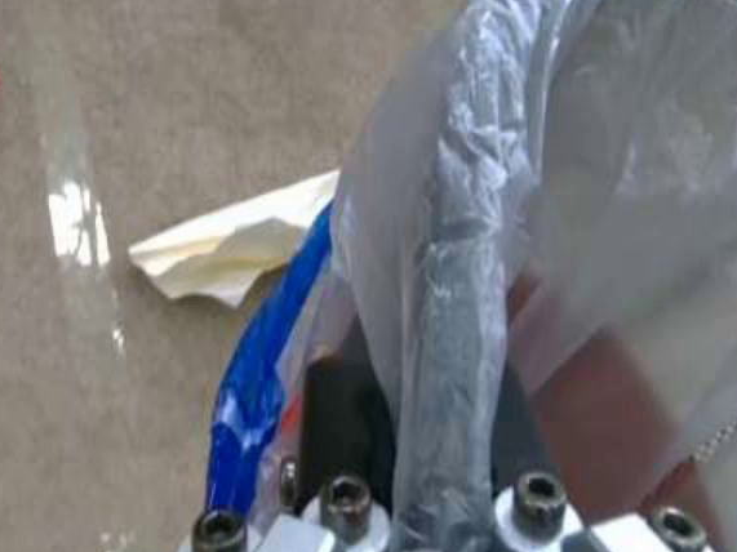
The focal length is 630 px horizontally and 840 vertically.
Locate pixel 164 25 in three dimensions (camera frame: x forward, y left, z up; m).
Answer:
(0.715, 0.228, 0.210)

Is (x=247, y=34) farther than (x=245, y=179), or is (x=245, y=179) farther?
(x=247, y=34)

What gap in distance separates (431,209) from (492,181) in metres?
0.011

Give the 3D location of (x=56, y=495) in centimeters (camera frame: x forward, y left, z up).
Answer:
(44.6, 23.0, -12.2)

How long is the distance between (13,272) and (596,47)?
50.3cm

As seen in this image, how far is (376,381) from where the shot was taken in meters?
0.117

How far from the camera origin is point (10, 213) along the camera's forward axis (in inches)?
21.00

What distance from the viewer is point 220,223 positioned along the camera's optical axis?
23.45 inches

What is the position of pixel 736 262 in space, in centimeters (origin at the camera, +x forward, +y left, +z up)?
(18.4, -10.6, 0.3)

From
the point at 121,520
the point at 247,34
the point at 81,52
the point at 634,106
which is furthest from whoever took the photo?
the point at 247,34

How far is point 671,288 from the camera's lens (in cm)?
18.9

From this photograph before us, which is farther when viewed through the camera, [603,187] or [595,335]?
[595,335]

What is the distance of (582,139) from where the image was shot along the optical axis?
161 millimetres

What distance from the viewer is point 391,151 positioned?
0.124 metres

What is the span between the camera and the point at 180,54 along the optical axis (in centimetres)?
70.4

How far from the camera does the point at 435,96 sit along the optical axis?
0.116 metres

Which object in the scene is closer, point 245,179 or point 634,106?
point 634,106

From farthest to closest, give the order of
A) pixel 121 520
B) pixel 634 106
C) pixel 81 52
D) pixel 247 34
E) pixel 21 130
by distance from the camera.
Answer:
pixel 247 34, pixel 81 52, pixel 21 130, pixel 121 520, pixel 634 106

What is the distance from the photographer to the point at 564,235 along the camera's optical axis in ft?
0.577

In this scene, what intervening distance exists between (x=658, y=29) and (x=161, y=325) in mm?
472

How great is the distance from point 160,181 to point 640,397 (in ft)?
1.681

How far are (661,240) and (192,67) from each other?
2.022 ft

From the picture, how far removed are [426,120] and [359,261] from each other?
0.025 meters
